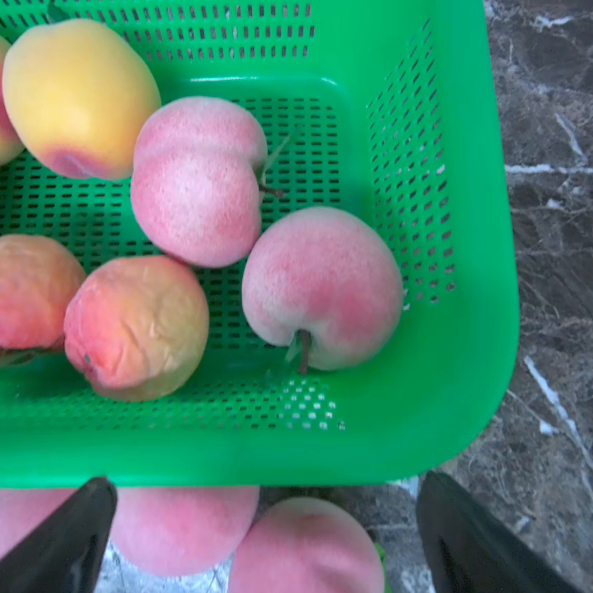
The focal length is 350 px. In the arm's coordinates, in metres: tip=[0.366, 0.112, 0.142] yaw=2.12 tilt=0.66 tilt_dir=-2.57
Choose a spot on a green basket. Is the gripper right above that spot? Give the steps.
Green basket: at (358, 67)
Spot straight below the gripper: (272, 462)
Gap right in the image ≈ 0.055 m
Gap up in the image ≈ 0.215 m
Image right, in the arm's axes = (cos(yaw), sin(yaw)) = (cos(2.12), sin(2.12)) = (-0.522, 0.853)
Image up, in the arm's axes = (-sin(yaw), cos(yaw)) = (-0.853, -0.522)
Move = gap right * image right + gap up * image up = 0.055 * (-0.522, 0.853) + 0.215 * (-0.853, -0.522) = (-0.212, -0.065) m
Goal = tip + move = (0.366, 0.112) + (-0.212, -0.065) = (0.154, 0.047) m
Distance to move = sqrt((-0.212)^2 + (-0.065)^2) = 0.222 m
Lined up (within 0.02 m)? 0.222 >= 0.02, so no
